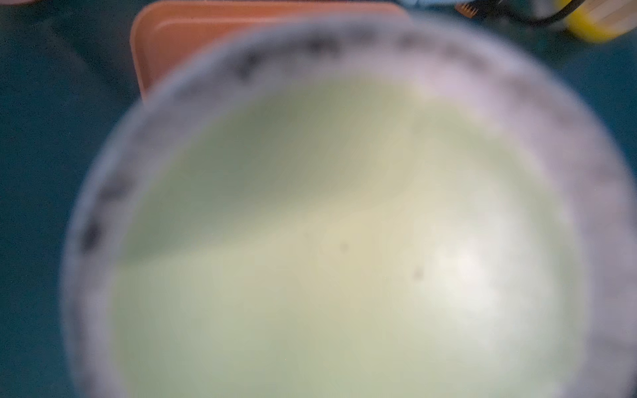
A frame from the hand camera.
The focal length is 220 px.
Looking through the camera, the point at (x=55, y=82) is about 0.165 metres away.
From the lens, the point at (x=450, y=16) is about 0.248 metres away.
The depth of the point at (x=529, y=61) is 0.277 metres.
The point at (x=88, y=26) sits 0.169 metres from the camera.
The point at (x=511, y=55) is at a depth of 0.270 metres.
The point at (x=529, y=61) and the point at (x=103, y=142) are 0.460 metres apart.
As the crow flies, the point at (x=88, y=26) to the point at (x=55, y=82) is 0.046 metres.
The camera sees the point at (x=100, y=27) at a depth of 0.171 metres.
